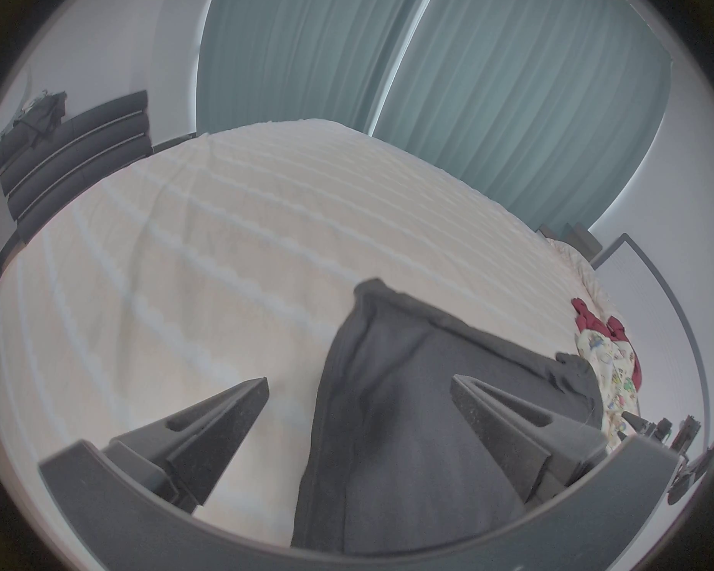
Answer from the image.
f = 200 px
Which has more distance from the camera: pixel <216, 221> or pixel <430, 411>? pixel <216, 221>
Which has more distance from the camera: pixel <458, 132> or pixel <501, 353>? pixel <458, 132>
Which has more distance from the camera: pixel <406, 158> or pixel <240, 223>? pixel <406, 158>
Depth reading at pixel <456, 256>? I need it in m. 0.344 m
